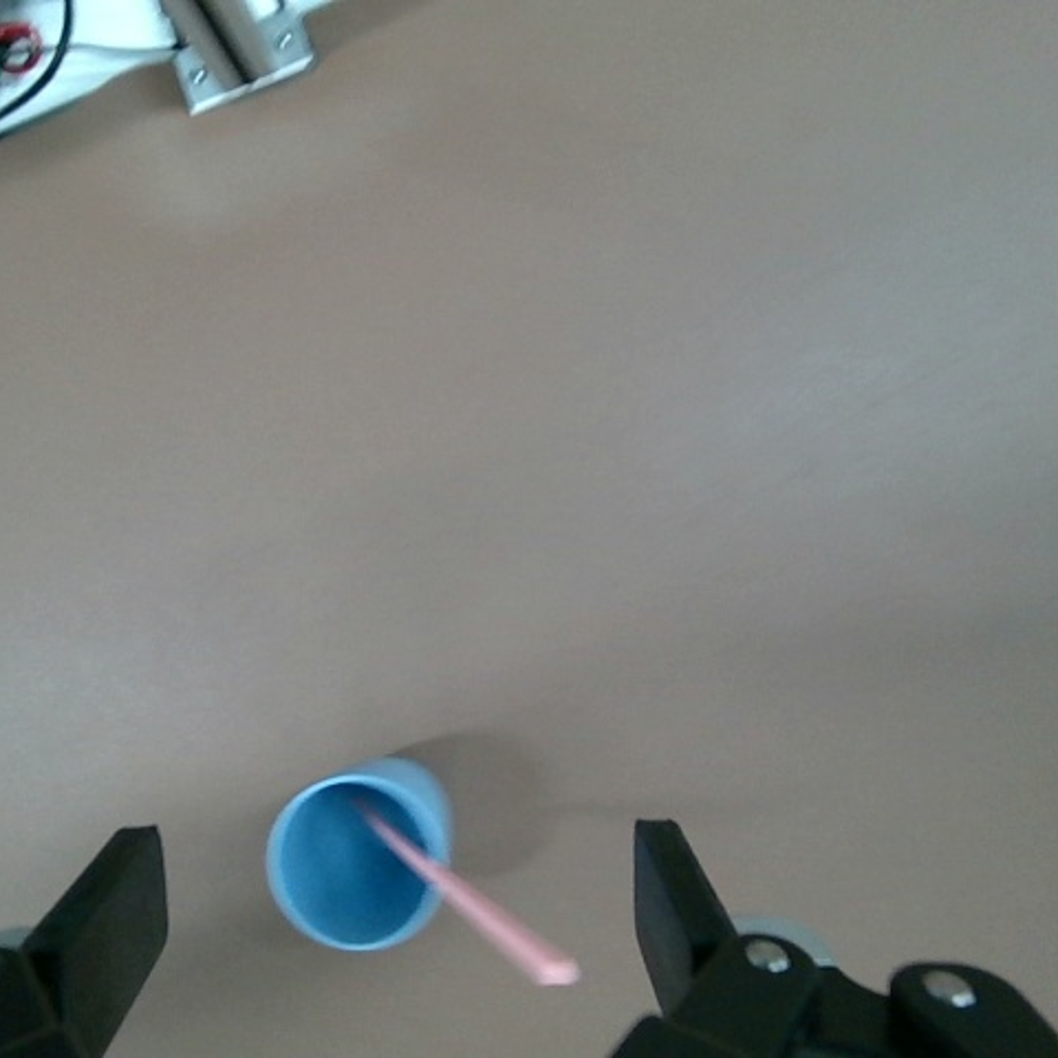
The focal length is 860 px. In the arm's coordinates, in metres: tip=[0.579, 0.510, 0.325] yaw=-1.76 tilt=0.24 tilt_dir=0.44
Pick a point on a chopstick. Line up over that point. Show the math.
Chopstick: pixel (474, 904)
Where the gripper would land: (516, 680)
Error right in the picture ≈ -0.004 m
Error up in the picture ≈ -0.063 m
Picture right, in the arm's axes = (cos(yaw), sin(yaw)) = (cos(-1.76), sin(-1.76)) = (-0.188, -0.982)
Picture up, in the arm's axes = (-sin(yaw), cos(yaw)) = (0.982, -0.188)
Move = error right × picture right + error up × picture up = -0.004 × (-0.188, -0.982) + (-0.063) × (0.982, -0.188) = (-0.061, 0.016) m
Target = tip + move = (0.579, 0.510) + (-0.061, 0.016) = (0.518, 0.526) m
Distance to move = √((-0.061)² + 0.016²) = 0.063 m
Already lined up (within 0.02 m)? 0.063 ≥ 0.02, so no
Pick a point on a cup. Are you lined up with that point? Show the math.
Cup: pixel (358, 862)
Where the gripper would land: (516, 680)
Error right in the picture ≈ -0.082 m
Error up in the picture ≈ -0.090 m
Picture right, in the arm's axes = (cos(yaw), sin(yaw)) = (cos(-1.76), sin(-1.76)) = (-0.188, -0.982)
Picture up, in the arm's axes = (-sin(yaw), cos(yaw)) = (0.982, -0.188)
Move = error right × picture right + error up × picture up = -0.082 × (-0.188, -0.982) + (-0.090) × (0.982, -0.188) = (-0.073, 0.097) m
Target = tip + move = (0.579, 0.510) + (-0.073, 0.097) = (0.506, 0.607) m
Distance to move = √((-0.073)² + 0.097²) = 0.121 m
Lined up (within 0.02 m)? 0.121 ≥ 0.02, so no
